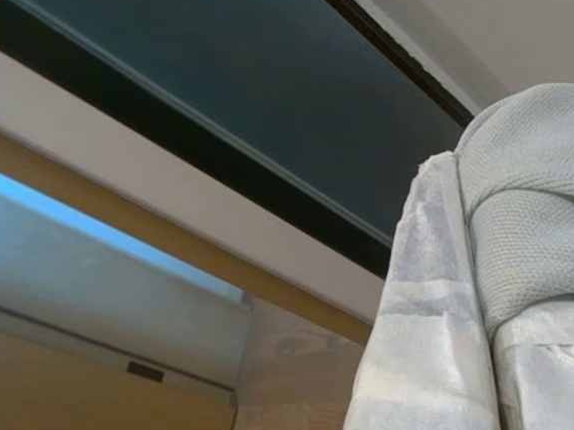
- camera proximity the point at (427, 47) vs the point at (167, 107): point at (427, 47)
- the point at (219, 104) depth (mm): 678
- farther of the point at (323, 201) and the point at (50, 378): point at (50, 378)
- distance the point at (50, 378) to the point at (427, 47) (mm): 1477
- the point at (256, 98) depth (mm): 660
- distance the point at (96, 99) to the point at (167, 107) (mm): 64
